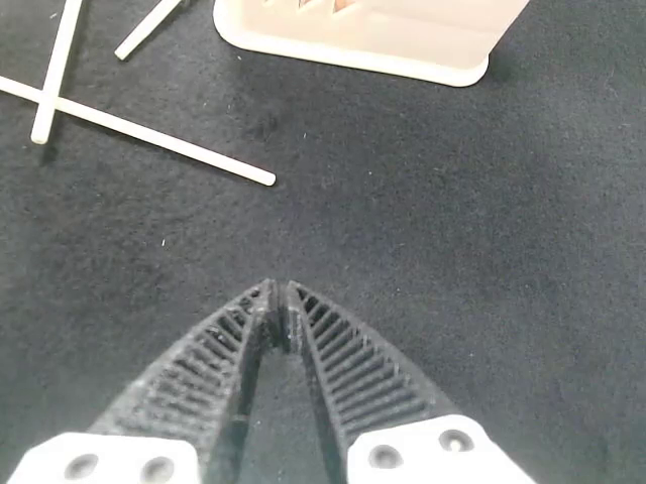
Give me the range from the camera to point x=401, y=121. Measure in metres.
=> roughly 0.226 metres
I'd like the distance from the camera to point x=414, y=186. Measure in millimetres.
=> roughly 215 millimetres
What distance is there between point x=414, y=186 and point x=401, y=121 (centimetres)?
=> roughly 3.5 centimetres
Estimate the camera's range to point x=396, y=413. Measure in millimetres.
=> roughly 88 millimetres
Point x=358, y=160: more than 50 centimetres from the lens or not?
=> no
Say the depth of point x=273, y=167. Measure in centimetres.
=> roughly 20.7 centimetres
